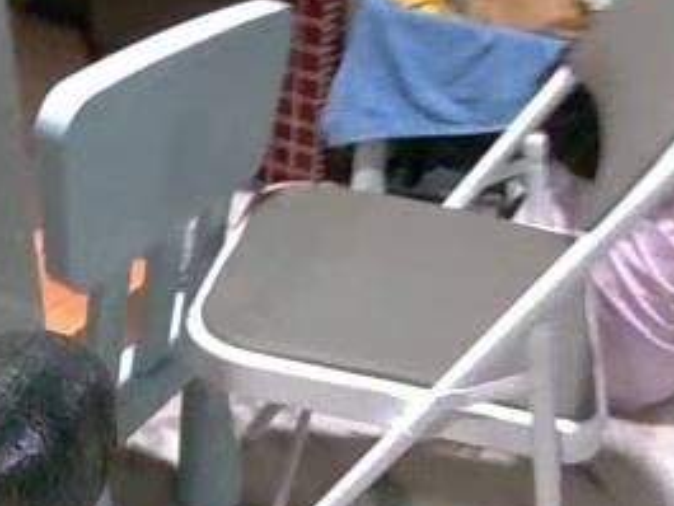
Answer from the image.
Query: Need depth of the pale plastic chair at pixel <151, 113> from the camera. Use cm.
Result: 80.8 centimeters.
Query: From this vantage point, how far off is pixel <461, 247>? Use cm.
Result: 100.4 centimeters.
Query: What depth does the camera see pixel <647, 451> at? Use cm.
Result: 131.6 centimeters.
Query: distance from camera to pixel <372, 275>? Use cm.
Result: 94.2 centimeters.
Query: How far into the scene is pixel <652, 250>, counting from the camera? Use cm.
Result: 123.6 centimeters.
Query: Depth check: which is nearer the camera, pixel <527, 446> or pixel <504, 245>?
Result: Pixel <527, 446>.
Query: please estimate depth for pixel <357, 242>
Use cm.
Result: 99.4 centimeters.
